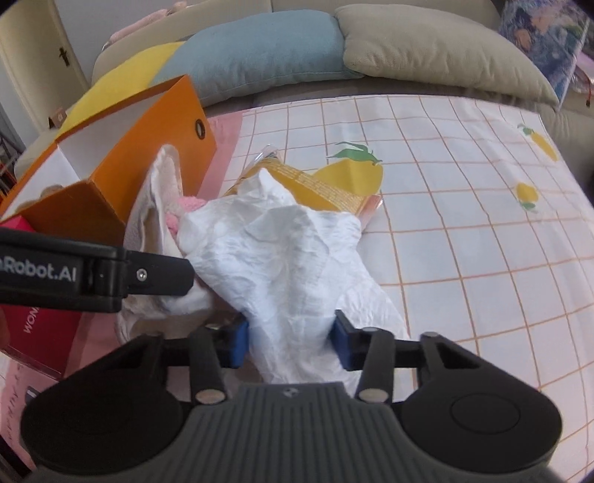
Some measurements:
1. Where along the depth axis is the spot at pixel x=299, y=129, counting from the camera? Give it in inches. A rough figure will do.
I'd estimate 13 in.
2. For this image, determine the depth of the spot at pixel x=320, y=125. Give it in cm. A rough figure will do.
Approximately 34 cm.
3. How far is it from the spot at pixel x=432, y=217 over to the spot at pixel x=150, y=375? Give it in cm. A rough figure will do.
It comes to 23 cm.
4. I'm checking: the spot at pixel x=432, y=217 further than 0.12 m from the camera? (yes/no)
Yes
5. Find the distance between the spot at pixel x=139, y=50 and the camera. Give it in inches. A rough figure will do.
Its depth is about 35 in.
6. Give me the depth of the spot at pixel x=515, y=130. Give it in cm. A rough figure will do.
Roughly 29 cm from the viewpoint.
